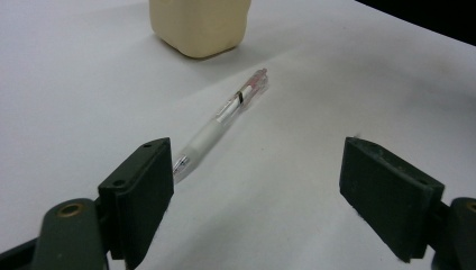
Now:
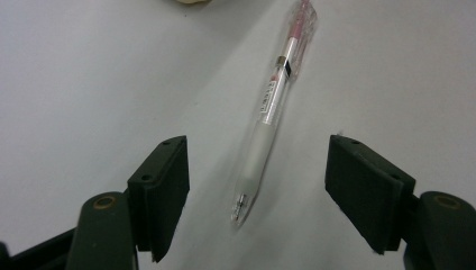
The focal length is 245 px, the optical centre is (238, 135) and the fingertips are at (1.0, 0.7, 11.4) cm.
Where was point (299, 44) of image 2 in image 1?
[253, 91]
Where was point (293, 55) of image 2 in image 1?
[247, 95]
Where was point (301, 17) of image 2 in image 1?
[257, 77]
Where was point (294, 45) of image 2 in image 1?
[249, 90]
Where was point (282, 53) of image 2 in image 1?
[240, 90]
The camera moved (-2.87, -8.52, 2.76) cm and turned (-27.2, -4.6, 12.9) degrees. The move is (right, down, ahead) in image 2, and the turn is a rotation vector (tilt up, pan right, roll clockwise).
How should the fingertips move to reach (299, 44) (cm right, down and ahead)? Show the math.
Same point in image 1: (253, 91)
Lens distortion: small
Corrected for the turn = (253, 91) rotated by (27.2, 4.6, -12.9) degrees = (251, -58)
Parallax in y = -58 - 44 = -102 px
Pixels from centre = -58 - 135 = -193 px
Depth = (focal length * move down - pixels from centre * move ahead) / parallax = (245 * (-8.52) - (-193) * 2.76) / (-102) = (-2087.4 - (-532.68)) / (-102) = -1554.72 / (-102) = 15.2 cm
Right of the camera = (x - centre x) * depth / focal length = (299 - 238) * 15.2 / 245 = 3.8 cm
Down from the camera = (y - centre y) * depth / focal length = (44 - 135) * 15.2 / 245 = -5.6 cm
Offset = (right, down, depth) - fingertips = (3.8, -5.6, 15.2) - (1.0, 0.7, 11.4) = (2.8, -6.3, 3.8) cm
Between the fingers? no
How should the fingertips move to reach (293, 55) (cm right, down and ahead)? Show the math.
Same point in image 1: (247, 95)
Lens distortion: small
Corrected for the turn = (247, 95) rotated by (27.2, 4.6, -12.9) degrees = (245, -50)
Parallax in y = -50 - 55 = -105 px
Pixels from centre = -50 - 135 = -185 px
Depth = (focal length * move down - pixels from centre * move ahead) / parallax = (245 * (-8.52) - (-185) * 2.76) / (-105) = (-2087.4 - (-510.6)) / (-105) = -1576.8 / (-105) = 15.0 cm
Right of the camera = (x - centre x) * depth / focal length = (293 - 238) * 15.0 / 245 = 3.4 cm
Down from the camera = (y - centre y) * depth / focal length = (55 - 135) * 15.0 / 245 = -4.9 cm
Offset = (right, down, depth) - fingertips = (3.4, -4.9, 15.0) - (1.0, 0.7, 11.4) = (2.4, -5.6, 3.6) cm
Between the fingers? no
